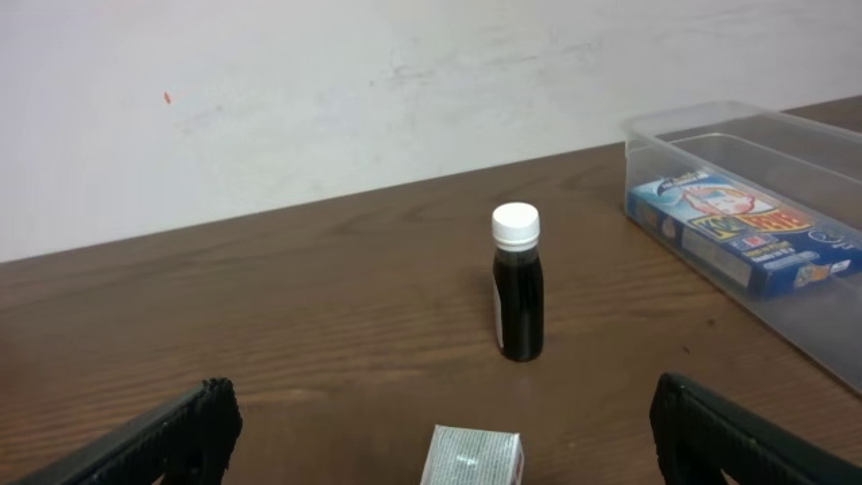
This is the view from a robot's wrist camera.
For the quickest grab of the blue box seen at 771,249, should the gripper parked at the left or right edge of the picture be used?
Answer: right
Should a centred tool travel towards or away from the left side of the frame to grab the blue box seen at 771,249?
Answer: away from
